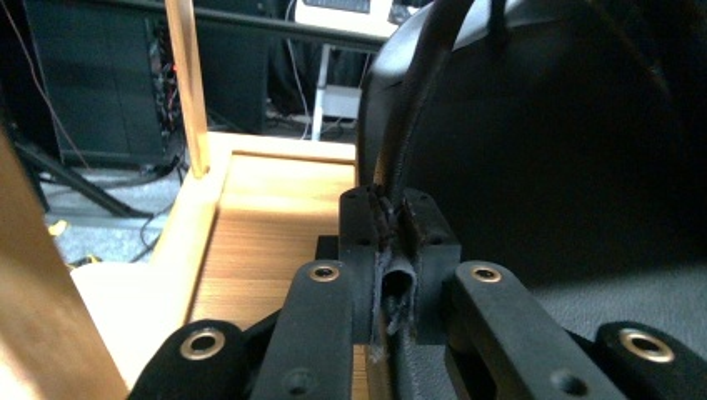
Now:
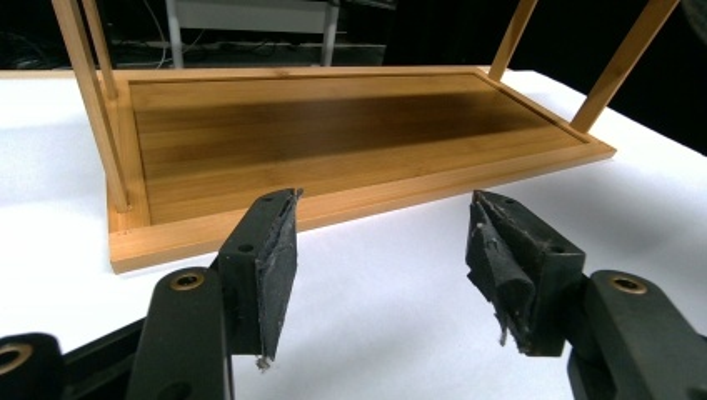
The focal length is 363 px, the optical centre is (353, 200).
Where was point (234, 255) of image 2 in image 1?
on the gripper
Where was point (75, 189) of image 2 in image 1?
out of view
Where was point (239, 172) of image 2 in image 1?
out of view
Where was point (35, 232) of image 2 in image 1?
out of view
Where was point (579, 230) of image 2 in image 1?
out of view
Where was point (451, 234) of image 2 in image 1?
out of view
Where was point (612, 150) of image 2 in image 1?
out of view
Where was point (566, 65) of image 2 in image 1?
out of view
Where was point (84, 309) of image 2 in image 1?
out of view
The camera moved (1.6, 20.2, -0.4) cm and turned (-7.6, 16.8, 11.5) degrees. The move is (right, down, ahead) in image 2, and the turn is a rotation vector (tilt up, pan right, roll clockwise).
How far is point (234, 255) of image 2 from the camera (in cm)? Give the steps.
Match in image 1: it moves with the camera, so can't triangulate
Depth: about 7.0 cm
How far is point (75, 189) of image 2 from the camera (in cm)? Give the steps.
Match in image 1: out of view, so can't triangulate
Depth: about 21.6 cm
